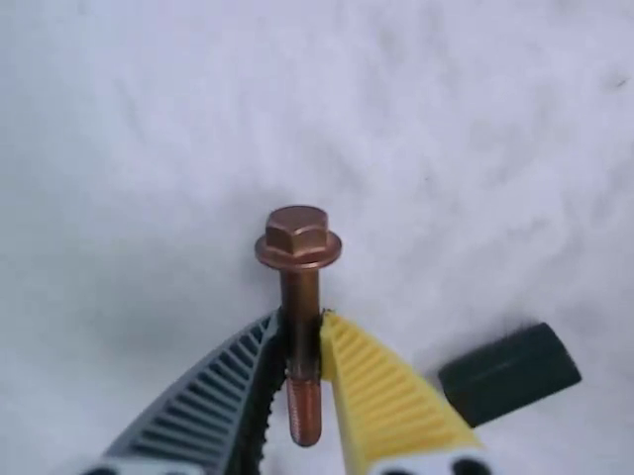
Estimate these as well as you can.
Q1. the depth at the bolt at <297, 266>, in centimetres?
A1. 10.0

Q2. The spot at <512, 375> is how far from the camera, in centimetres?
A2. 11.9

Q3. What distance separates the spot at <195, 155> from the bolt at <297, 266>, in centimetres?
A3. 4.2

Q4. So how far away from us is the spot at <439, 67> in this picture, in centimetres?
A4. 10.7

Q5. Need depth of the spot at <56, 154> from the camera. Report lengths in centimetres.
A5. 11.7

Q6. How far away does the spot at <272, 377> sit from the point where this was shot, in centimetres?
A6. 10.5

